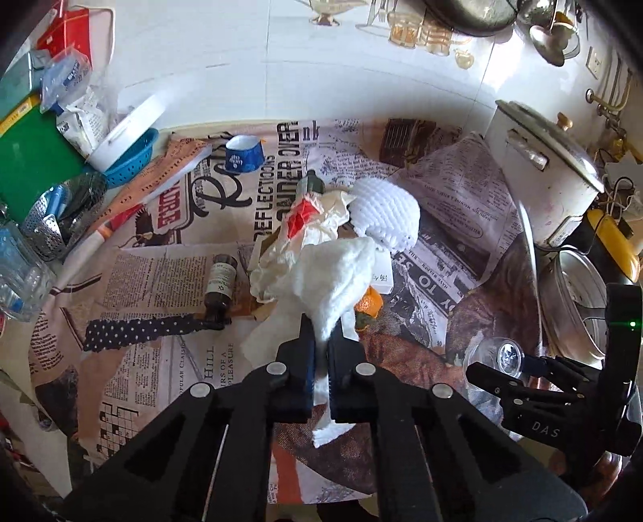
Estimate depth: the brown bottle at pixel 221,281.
~219 millimeters
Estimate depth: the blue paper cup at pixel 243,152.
~341 millimeters
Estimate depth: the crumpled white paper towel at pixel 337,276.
~118 millimeters
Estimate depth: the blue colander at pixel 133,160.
~296 millimeters
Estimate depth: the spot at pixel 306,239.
~172 millimeters
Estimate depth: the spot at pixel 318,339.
~101 millimeters
